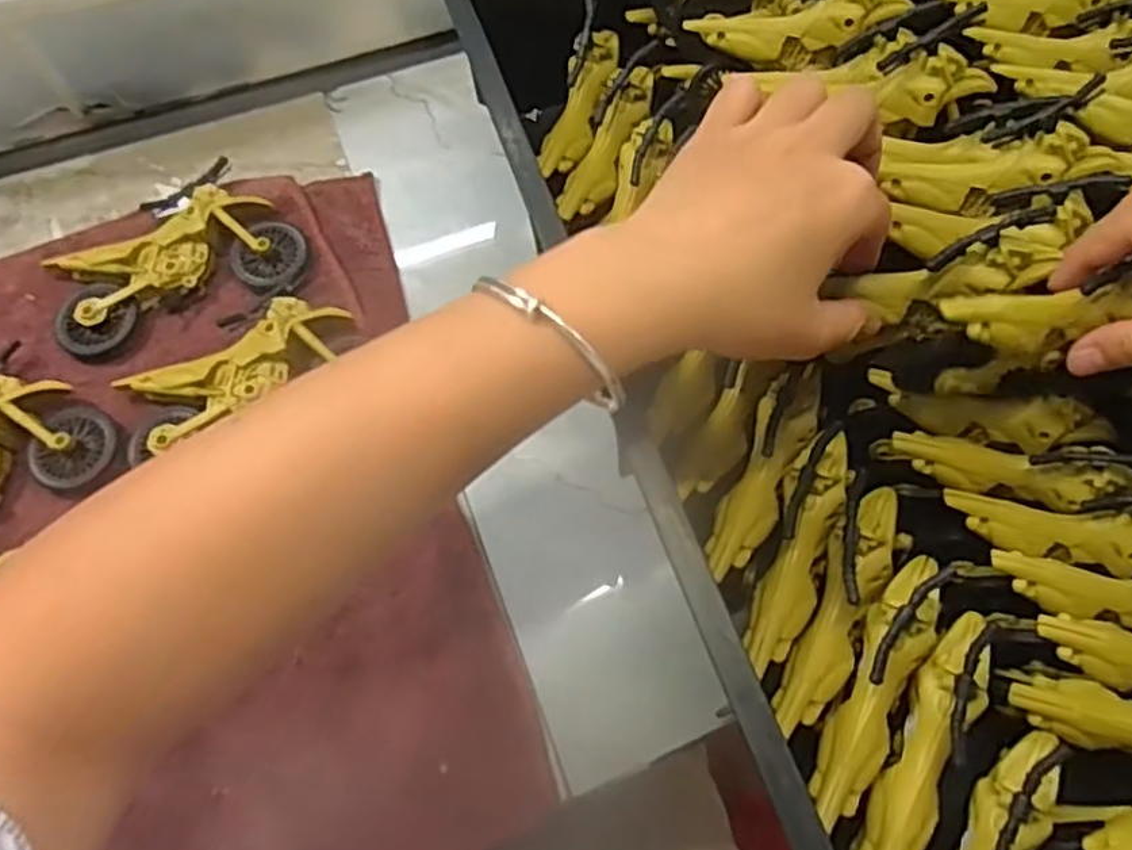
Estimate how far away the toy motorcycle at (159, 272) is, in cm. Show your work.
Edge pixels: (64, 350), (288, 222)
Actual size ≈ 13.0 cm
Apparent size = √((288 - 64)² + (350 - 222)²) = 258 px
Focal length ≈ 840 px
Distance from the camera = focal length · actual size / apparent size = 840 · 13.0 / 258 = 42.3 cm
